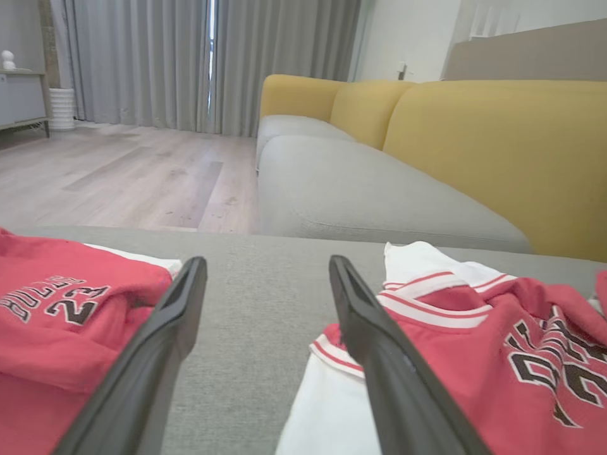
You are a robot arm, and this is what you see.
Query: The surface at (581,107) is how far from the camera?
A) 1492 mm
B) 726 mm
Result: B
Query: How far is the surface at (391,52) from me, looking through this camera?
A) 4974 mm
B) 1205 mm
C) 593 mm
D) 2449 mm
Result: D
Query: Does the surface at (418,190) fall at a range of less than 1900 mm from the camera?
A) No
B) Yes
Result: B
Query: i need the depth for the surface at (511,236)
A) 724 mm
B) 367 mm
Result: A
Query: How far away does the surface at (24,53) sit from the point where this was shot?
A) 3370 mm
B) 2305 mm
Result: B
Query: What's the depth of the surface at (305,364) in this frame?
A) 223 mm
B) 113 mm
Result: A
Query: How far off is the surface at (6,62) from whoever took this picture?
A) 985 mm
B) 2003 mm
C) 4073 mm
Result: B
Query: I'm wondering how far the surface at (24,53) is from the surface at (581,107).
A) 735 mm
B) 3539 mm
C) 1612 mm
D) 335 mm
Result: B
